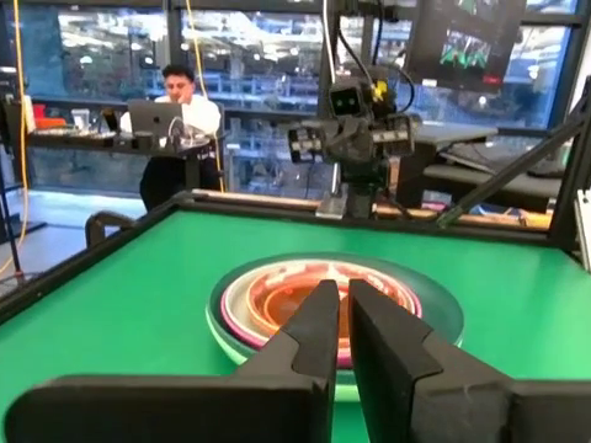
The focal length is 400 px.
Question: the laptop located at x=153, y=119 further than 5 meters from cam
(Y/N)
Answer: N

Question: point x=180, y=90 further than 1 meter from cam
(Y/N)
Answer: Y

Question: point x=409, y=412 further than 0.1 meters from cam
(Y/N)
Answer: N

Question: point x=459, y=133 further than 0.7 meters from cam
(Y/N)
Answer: Y

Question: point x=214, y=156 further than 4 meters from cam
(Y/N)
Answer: N

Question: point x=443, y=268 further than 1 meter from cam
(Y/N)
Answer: N

